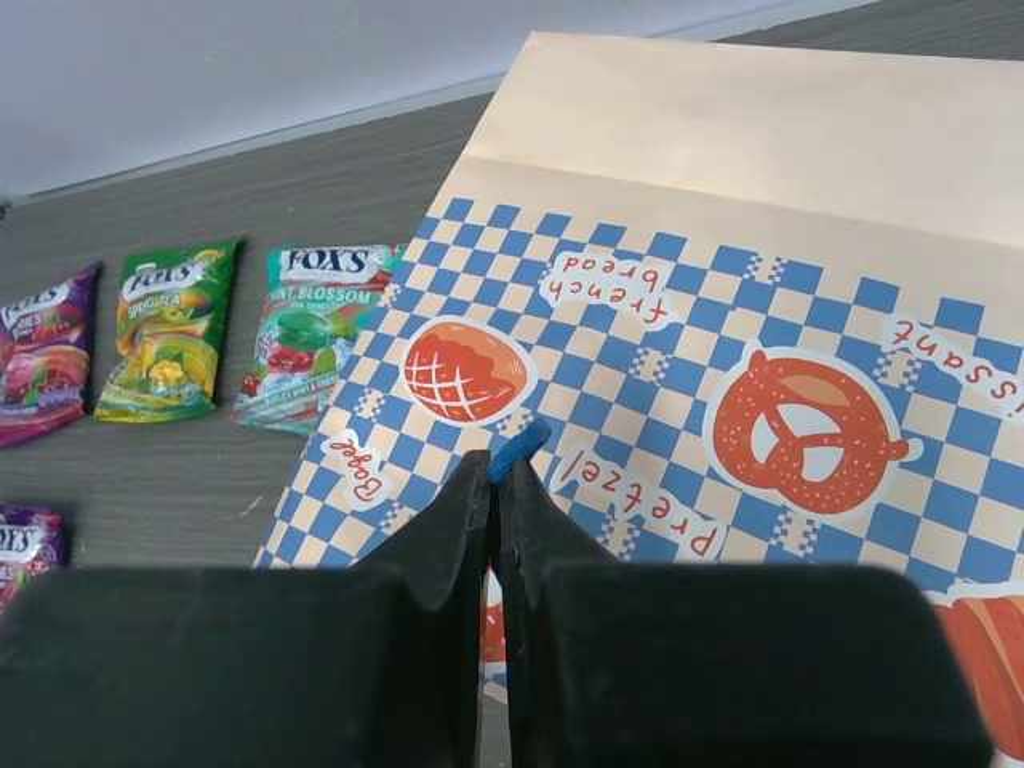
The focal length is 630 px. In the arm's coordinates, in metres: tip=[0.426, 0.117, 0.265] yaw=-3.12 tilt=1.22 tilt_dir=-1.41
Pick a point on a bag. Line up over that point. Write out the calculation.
Bag: at (701, 256)
Going straight down, the gripper lands at: (573, 506)
Error right in the image ≈ 0.049 m
Error up in the image ≈ 0.089 m
Image right, in the arm's axes = (cos(yaw), sin(yaw)) = (cos(-3.12), sin(-3.12)) = (-1.000, -0.022)
Image up, in the arm's axes = (-sin(yaw), cos(yaw)) = (0.022, -1.000)
Move = error right × image right + error up × image up = 0.049 × (-1.000, -0.022) + 0.089 × (0.022, -1.000) = (-0.047, -0.090) m
New position = tip + move = (0.426, 0.117) + (-0.047, -0.090) = (0.379, 0.027) m
Length of the move = √((-0.047)² + (-0.090)²) = 0.102 m
Already lined up (within 0.02 m)? 0.102 ≥ 0.02, so no
